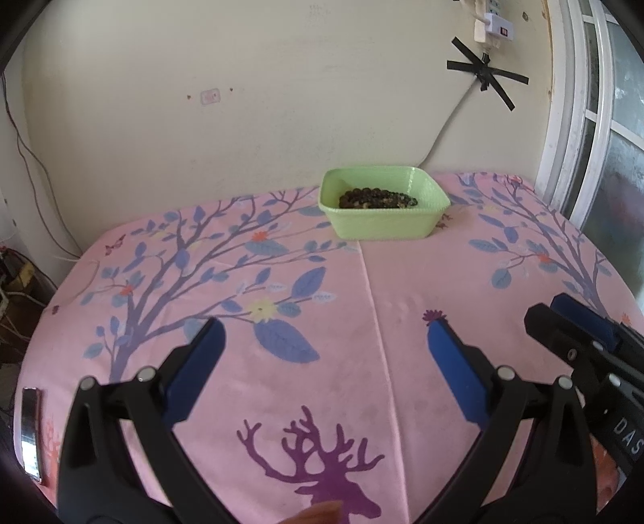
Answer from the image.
the camera and the point at x=426, y=226 less than 400 mm apart?
Answer: Yep.
Estimate how far from the lens the point at x=507, y=162 is. In mm, please. Number only.
Answer: 434
What's the range from the camera to the pink tablecloth at x=362, y=306? In mm, please. Number only.
Answer: 243
Which is farther from the spot the photo was taken from, the point at x=388, y=114 or the light green plastic basket at x=418, y=227?
Answer: point at x=388, y=114
